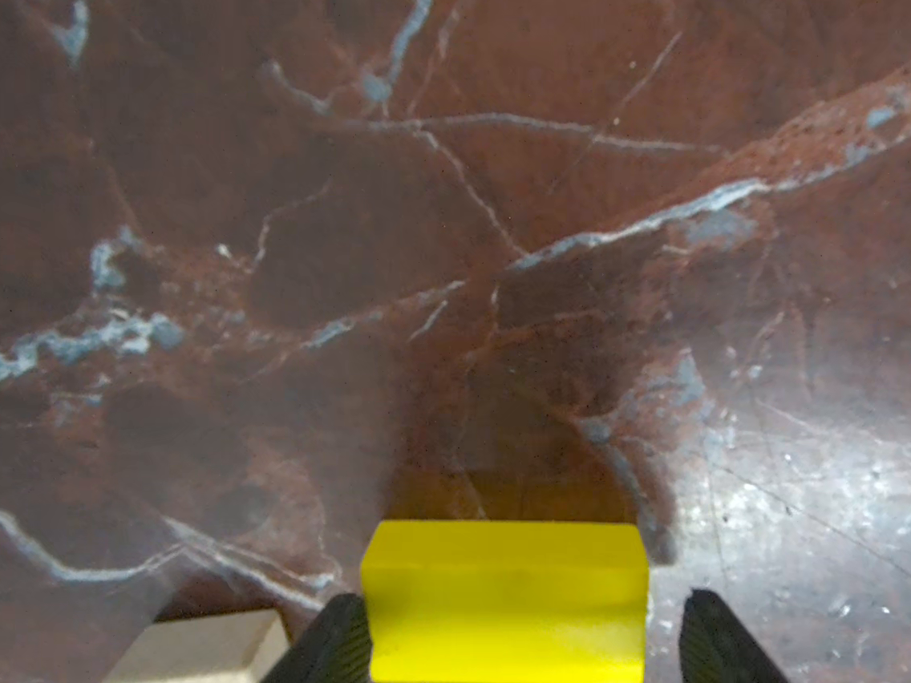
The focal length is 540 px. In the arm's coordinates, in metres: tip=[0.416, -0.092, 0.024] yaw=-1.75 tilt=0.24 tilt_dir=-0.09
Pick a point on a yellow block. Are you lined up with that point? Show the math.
Yellow block: at (499, 603)
Where the gripper would land: (526, 620)
Offset right in the picture ~ -0.005 m
Offset up in the picture ~ 0.005 m
Picture right, in the arm's axes = (cos(yaw), sin(yaw)) = (cos(-1.75), sin(-1.75)) = (-0.178, -0.984)
Picture up, in the arm's axes = (-sin(yaw), cos(yaw)) = (0.984, -0.178)
Move = offset right * picture right + offset up * picture up = -0.005 * (-0.178, -0.984) + 0.005 * (0.984, -0.178) = (0.006, 0.004) m
Goal = tip + move = (0.416, -0.092) + (0.006, 0.004) = (0.422, -0.088) m
Distance to move = sqrt(0.006**2 + 0.004**2) = 0.007 m
Lined up (within 0.02 m)? 0.007 < 0.02, so yes
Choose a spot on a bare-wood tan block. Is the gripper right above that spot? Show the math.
Bare-wood tan block: at (188, 672)
Where the gripper would land: (526, 620)
Offset right in the picture ~ -0.061 m
Offset up in the picture ~ -0.011 m
Picture right, in the arm's axes = (cos(yaw), sin(yaw)) = (cos(-1.75), sin(-1.75)) = (-0.178, -0.984)
Picture up, in the arm's axes = (-sin(yaw), cos(yaw)) = (0.984, -0.178)
Move = offset right * picture right + offset up * picture up = -0.061 * (-0.178, -0.984) + (-0.011) * (0.984, -0.178) = (0.000, 0.062) m
Goal = tip + move = (0.416, -0.092) + (0.000, 0.062) = (0.416, -0.030) m
Distance to move = sqrt(0.000**2 + 0.062**2) = 0.062 m
Lined up (within 0.02 m)? 0.062 >= 0.02, so no
